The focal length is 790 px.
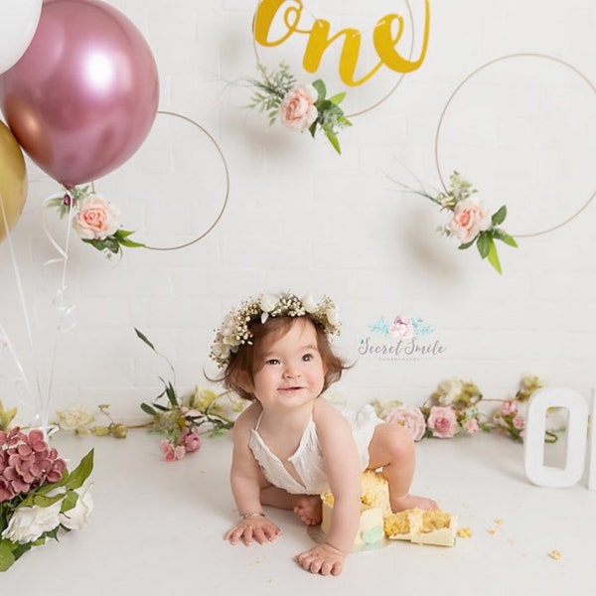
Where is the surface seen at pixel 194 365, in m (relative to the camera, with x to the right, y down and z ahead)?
(-0.37, 0.24, 2.85)

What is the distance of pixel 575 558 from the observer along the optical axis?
195 centimetres

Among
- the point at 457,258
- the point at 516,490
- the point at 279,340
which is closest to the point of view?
the point at 279,340

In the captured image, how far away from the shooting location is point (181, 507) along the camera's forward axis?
2.24 m

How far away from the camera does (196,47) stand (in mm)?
2607

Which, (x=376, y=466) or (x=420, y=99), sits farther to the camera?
(x=420, y=99)

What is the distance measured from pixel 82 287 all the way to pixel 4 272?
0.28 meters

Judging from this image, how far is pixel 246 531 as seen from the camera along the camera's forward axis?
6.70ft

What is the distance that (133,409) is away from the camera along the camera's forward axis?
9.47 feet

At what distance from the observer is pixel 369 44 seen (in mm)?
2590

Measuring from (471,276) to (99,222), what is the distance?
1281mm

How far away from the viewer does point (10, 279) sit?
9.10 ft

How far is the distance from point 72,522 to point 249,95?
4.77ft

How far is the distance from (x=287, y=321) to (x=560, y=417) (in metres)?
1.37

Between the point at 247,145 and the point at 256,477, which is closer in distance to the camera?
the point at 256,477

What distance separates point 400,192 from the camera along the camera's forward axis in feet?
8.89

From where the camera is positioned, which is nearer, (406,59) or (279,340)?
(279,340)

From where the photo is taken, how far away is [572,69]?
2645mm

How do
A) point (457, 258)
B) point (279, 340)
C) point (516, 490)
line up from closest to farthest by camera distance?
point (279, 340)
point (516, 490)
point (457, 258)

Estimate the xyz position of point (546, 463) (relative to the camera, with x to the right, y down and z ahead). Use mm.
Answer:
(804, 534, 2555)

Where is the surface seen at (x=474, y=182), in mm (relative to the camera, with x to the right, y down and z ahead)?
(605, -397, 2713)

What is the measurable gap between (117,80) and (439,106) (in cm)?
119

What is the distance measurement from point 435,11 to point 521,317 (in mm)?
1092
